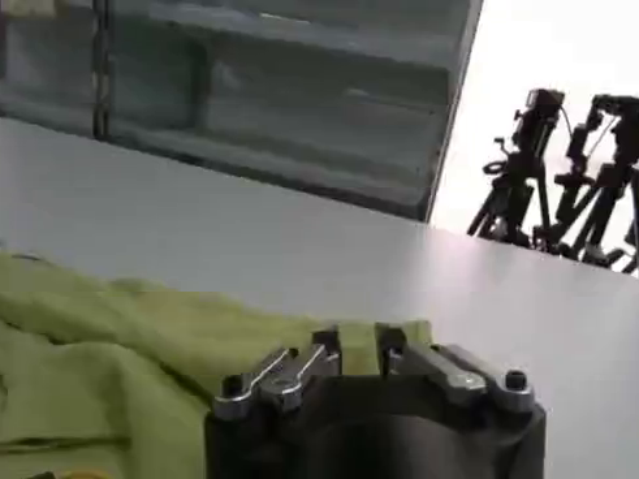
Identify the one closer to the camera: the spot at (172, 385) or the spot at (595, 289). I'd say the spot at (172, 385).
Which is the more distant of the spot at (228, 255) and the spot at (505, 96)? I think the spot at (505, 96).
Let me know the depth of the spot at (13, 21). Maybe 1.85 m.
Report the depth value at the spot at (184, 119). That's 1.62 m.
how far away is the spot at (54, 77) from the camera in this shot About 1.87 m from the camera.
